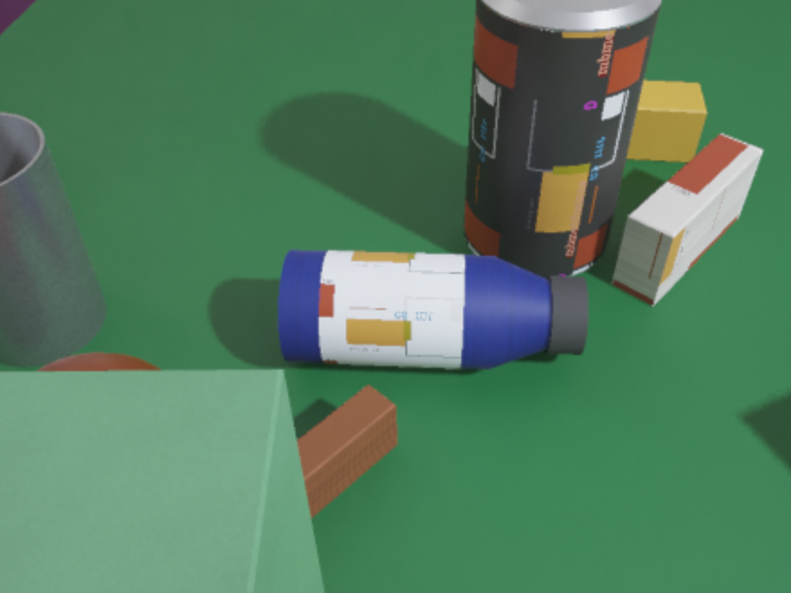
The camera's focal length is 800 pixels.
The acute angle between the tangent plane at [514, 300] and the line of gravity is 54 degrees.
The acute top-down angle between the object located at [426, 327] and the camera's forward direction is 85 degrees.
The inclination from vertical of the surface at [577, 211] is 0 degrees.
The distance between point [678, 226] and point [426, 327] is 11.2 centimetres.
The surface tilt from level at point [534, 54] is 90 degrees.
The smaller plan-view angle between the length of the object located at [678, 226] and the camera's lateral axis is 47 degrees.
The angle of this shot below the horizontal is 44 degrees.
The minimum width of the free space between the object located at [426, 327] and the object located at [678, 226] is 3.3 centimetres.
